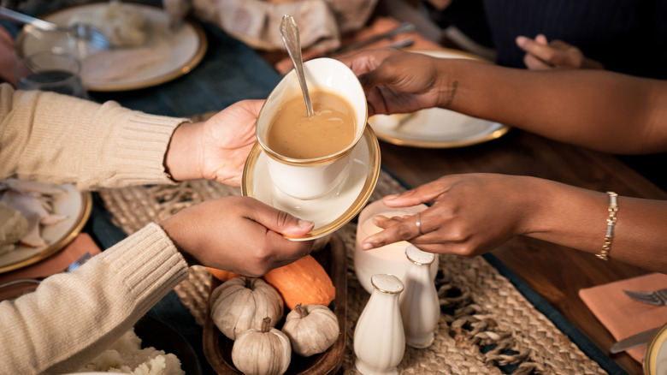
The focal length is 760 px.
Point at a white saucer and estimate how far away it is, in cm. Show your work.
Position in the image: (325, 205)
Endpoints: (243, 194), (376, 182)
Apparent size = sqrt((376 - 243)**2 + (194 - 182)**2) = 134 px
Real size ~ 15.0 cm
Depth = focal length * real size / apparent size = 760 * 15.0 / 134 = 85.1 cm
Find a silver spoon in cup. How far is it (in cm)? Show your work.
Position in the image: (295, 55)
Endpoints: (285, 14), (311, 116)
Apparent size = sqrt((311 - 285)**2 + (116 - 14)**2) = 105 px
Real size ~ 11.6 cm
Depth = focal length * real size / apparent size = 760 * 11.6 / 105 = 84.0 cm
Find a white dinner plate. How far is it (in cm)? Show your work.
Position in the image: (435, 122)
Endpoints: (370, 125), (507, 127)
Apparent size = sqrt((507 - 370)**2 + (127 - 125)**2) = 137 px
Real size ~ 20.8 cm
Depth = focal length * real size / apparent size = 760 * 20.8 / 137 = 115.4 cm
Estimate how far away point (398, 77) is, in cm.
98.3
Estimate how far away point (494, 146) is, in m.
1.14
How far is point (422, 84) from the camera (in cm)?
100.1
